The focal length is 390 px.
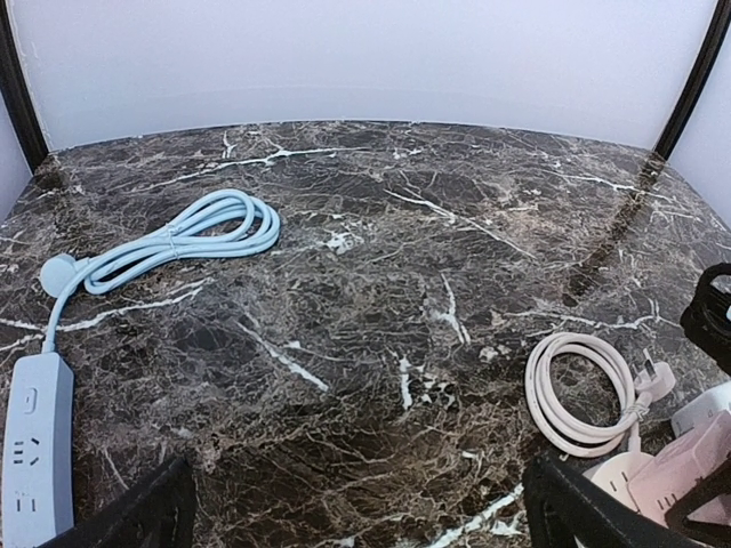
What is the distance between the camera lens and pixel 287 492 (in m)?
0.205

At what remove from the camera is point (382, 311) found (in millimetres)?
301

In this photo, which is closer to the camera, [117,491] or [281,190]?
[117,491]

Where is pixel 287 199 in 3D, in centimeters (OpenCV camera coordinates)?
(-6.9, -7.6, 38.4)

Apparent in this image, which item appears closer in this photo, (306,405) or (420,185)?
(306,405)

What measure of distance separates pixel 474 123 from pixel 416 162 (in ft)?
0.667

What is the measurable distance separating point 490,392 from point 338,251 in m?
0.172

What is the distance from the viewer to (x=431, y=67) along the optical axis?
0.499 m

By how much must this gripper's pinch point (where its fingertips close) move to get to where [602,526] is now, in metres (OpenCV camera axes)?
(0.046, -0.005, -0.037)

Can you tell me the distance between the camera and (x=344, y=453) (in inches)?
8.85

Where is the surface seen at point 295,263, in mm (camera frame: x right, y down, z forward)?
(-51, -10, 327)

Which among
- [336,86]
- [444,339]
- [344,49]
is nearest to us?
[444,339]

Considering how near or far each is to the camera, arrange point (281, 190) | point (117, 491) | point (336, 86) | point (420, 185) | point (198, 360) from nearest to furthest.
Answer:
1. point (117, 491)
2. point (198, 360)
3. point (281, 190)
4. point (420, 185)
5. point (336, 86)

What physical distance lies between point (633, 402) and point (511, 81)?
1.622 feet

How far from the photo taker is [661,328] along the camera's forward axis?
12.25 inches

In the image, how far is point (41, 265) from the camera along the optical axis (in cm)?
29.8

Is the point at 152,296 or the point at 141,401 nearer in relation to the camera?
the point at 141,401

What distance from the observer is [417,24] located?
0.448 metres

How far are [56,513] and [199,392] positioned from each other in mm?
128

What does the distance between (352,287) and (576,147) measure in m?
0.490

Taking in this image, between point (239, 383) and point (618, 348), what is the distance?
315mm

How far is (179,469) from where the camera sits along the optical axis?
0.084 meters

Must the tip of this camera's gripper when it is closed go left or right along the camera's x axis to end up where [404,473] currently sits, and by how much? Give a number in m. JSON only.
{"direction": "right", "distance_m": 0.027}

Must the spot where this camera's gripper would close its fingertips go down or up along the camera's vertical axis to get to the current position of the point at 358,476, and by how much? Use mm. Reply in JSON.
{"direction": "down", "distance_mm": 67}

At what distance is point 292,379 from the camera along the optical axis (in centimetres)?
25.6

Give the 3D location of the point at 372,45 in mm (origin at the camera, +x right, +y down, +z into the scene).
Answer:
(23, -308, 463)

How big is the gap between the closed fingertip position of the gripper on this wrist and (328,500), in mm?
137
